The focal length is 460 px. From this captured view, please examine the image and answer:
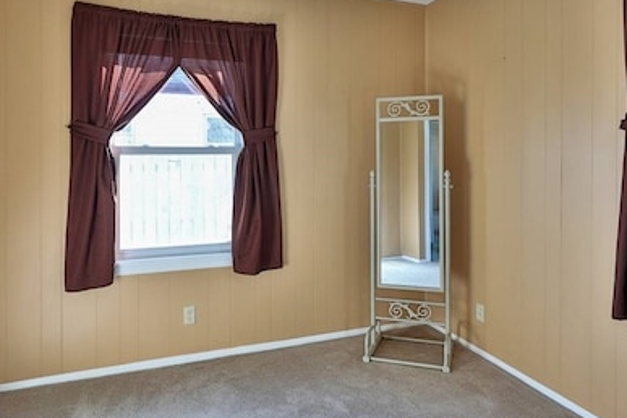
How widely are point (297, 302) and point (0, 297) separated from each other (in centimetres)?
178

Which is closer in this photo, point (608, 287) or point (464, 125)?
point (608, 287)

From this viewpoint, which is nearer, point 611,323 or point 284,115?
point 611,323

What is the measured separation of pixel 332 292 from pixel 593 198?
1.88m

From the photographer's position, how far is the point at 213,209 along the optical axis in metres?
3.19

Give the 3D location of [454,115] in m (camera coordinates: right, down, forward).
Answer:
(1.04, -0.69, 3.29)

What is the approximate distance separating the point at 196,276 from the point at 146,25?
163 centimetres

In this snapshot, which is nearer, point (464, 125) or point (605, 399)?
point (605, 399)

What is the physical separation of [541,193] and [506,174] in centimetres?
31

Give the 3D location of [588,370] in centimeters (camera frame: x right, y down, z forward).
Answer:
(140, 81, 236)

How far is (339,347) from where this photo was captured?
3.35 m

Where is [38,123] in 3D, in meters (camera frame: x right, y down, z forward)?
(-1.60, -0.51, 2.74)

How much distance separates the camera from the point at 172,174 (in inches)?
121

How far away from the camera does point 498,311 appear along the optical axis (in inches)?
118

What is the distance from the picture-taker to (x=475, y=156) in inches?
122

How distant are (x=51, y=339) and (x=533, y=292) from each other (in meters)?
2.84

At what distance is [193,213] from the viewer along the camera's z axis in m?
3.15

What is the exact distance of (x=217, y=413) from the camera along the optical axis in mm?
2551

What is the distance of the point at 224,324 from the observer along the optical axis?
3.24 meters

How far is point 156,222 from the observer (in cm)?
308

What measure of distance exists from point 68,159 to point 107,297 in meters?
0.87
